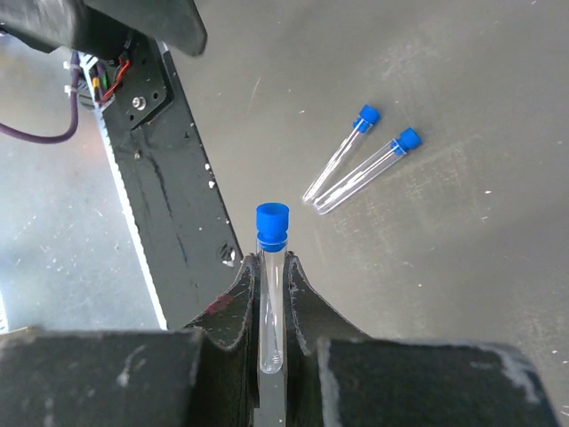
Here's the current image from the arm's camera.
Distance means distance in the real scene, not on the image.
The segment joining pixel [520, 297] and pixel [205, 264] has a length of 0.244m.
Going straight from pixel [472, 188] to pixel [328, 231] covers 0.101m.
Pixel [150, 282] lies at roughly 0.361m from the camera.
